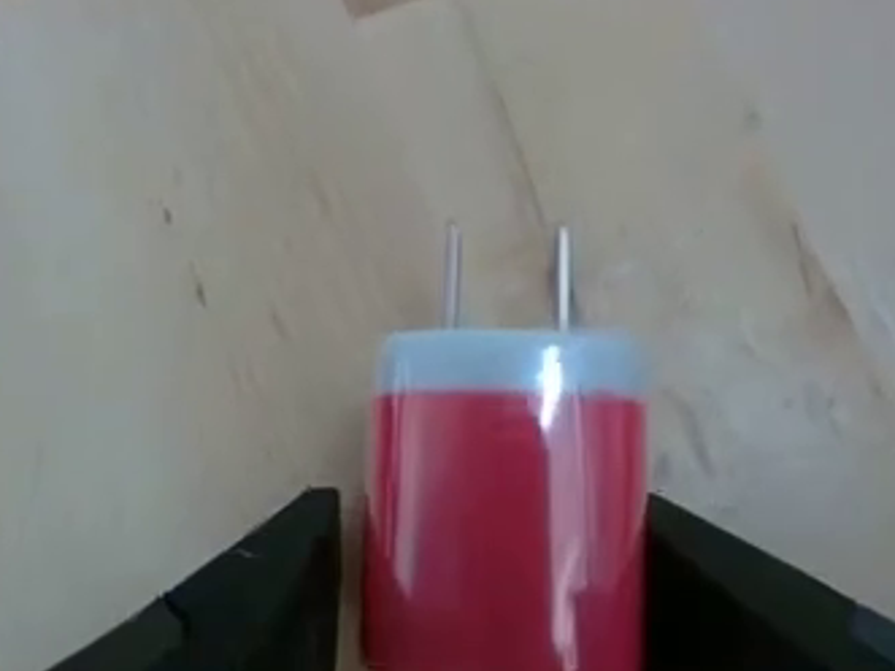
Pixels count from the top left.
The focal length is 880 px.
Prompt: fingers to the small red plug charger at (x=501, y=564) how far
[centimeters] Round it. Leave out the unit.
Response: 2

